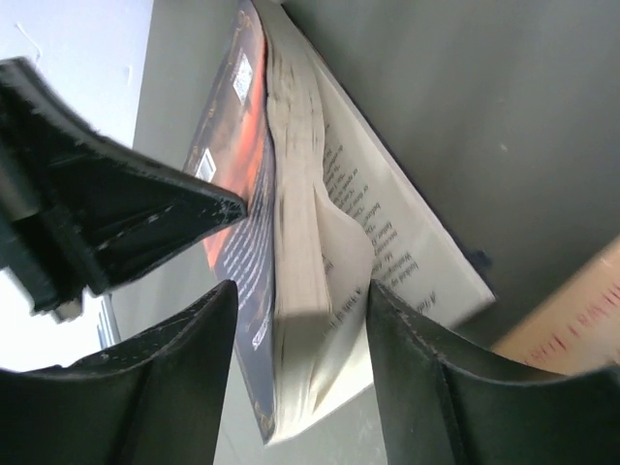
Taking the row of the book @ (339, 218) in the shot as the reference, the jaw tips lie below it.
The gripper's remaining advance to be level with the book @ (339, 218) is 2 cm.
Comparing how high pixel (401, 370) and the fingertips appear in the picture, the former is lower.
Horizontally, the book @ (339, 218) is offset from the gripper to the right.
